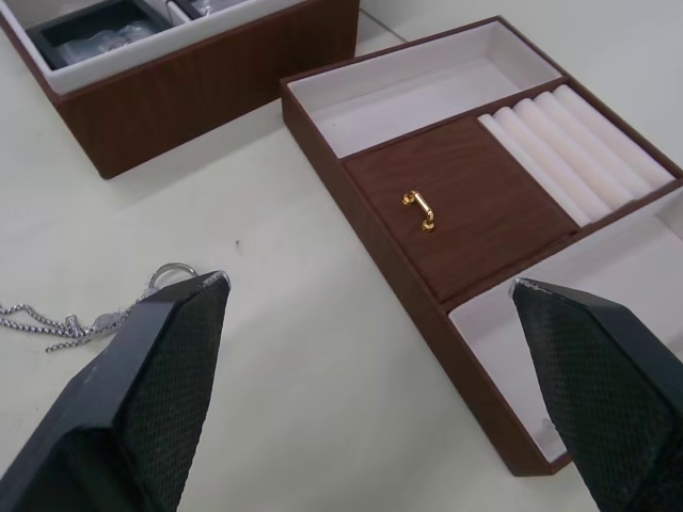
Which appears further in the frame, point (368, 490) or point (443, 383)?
point (443, 383)

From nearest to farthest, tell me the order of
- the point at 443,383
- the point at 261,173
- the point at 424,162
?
1. the point at 443,383
2. the point at 424,162
3. the point at 261,173

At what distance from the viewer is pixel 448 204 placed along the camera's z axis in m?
0.181

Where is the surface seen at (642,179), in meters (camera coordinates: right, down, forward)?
(0.147, -0.036, 0.198)

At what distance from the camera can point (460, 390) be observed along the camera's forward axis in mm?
164

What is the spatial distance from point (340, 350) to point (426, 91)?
17.4 cm

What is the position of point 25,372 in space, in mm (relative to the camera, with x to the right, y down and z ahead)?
(-125, 47, 163)

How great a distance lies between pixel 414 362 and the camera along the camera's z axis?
6.81 inches

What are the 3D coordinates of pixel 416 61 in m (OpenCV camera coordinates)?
(0.047, -0.118, 0.251)

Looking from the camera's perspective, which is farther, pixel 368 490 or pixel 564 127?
pixel 564 127

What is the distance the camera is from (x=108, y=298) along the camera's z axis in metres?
0.180

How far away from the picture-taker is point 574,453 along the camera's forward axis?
0.079 metres

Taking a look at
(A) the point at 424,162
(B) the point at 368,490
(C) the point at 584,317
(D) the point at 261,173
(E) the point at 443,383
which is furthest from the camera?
(D) the point at 261,173

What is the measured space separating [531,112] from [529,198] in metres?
0.060

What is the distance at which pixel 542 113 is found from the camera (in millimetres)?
216

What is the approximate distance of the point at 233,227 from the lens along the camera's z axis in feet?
0.662

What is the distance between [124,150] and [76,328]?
0.090m

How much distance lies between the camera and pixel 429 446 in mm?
157

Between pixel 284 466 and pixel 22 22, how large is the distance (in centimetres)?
30.6

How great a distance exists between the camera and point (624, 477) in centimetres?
6.6

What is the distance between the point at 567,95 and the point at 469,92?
59 mm

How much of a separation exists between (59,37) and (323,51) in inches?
5.99

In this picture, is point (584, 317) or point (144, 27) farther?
point (144, 27)
